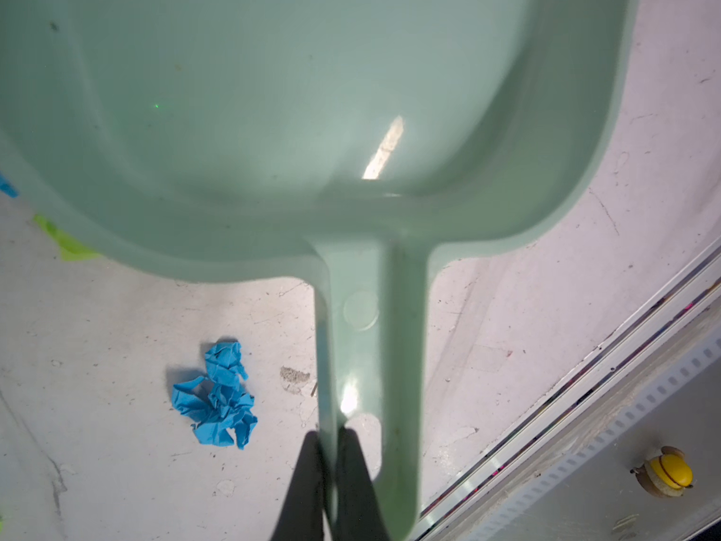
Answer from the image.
Q1. Is it the spot at 601,490 or the spot at 484,85 that's closer to the camera?
A. the spot at 484,85
B. the spot at 601,490
A1. A.

Q2. Tell me how far into the scene the spot at 112,293 sits, measured from the camera.
A. 553 mm
B. 345 mm
C. 134 mm
D. 215 mm
A2. C.

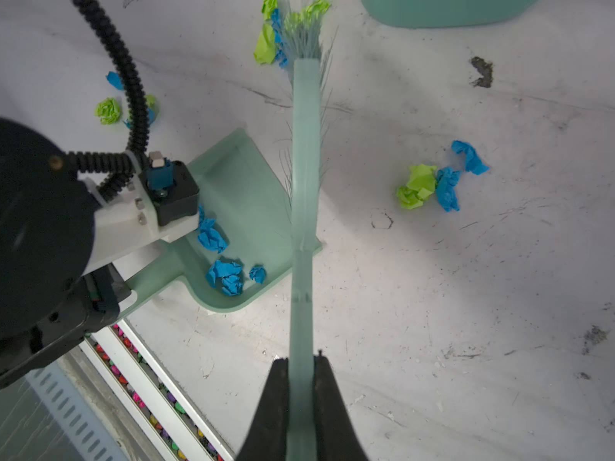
Q3. Is it the spot at 525,416 or the spot at 55,205 that's closer to the camera?
A. the spot at 55,205
B. the spot at 525,416
A3. A.

Q4. Tell me how far into the scene the spot at 277,138 sits, measured from the camera.
A. 272 mm
B. 553 mm
A4. A.

